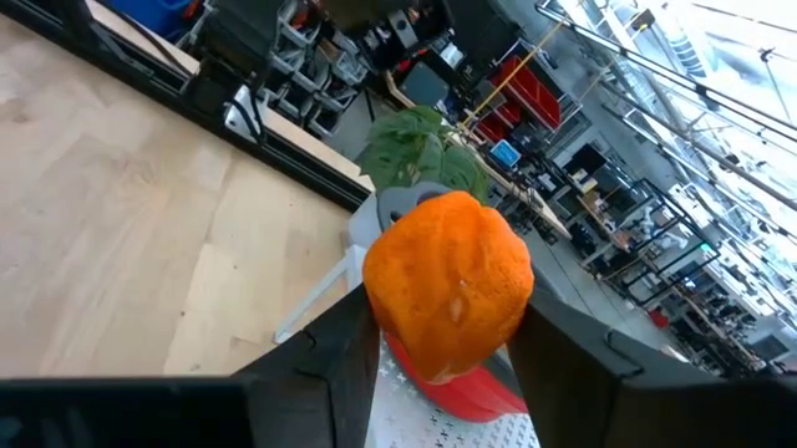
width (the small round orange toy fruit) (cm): 3.6
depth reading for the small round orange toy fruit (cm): 8.4
